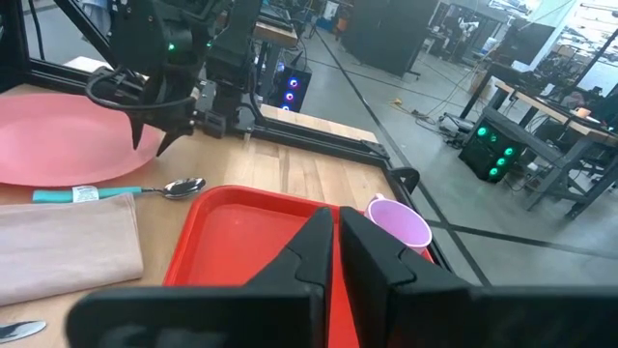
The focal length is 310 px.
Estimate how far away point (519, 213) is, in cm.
289.2
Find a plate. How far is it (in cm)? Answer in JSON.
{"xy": [65, 136], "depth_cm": 47.0}
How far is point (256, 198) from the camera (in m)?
0.471
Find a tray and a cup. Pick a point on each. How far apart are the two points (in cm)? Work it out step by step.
Tray: pixel (245, 220), depth ~ 44.4 cm
Cup: pixel (389, 214), depth ~ 42.7 cm
Offset in the image plane ~ 20.0 cm
Depth offset = 44.4 - 42.7 = 1.7 cm
Straight-line distance = sqrt(offset in the image plane**2 + depth offset**2) = sqrt(20.0**2 + 1.7**2) = 20.1 cm
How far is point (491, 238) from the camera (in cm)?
238.0
